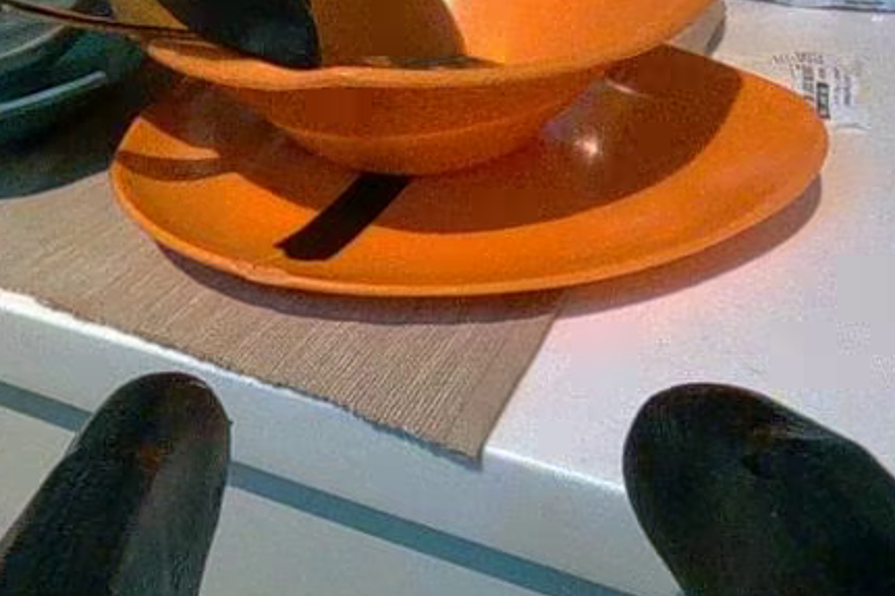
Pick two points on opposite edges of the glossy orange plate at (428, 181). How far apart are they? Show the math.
Physical span: about 20.5 cm
Opposite edges: (123, 204), (825, 152)
Apparent span = sqrt((825 - 123)^2 + (204 - 152)^2) = 704 px
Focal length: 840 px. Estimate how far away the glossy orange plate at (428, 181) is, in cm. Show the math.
Depth = focal length * physical span / apparent span = 840 * 20.5 / 704 = 24.5 cm
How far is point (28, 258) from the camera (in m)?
0.26
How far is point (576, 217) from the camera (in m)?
0.25
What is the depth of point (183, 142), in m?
0.29
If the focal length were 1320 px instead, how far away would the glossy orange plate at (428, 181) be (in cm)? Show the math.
Depth = focal length * physical span / apparent span = 1320 * 20.5 / 704 = 38.4 cm
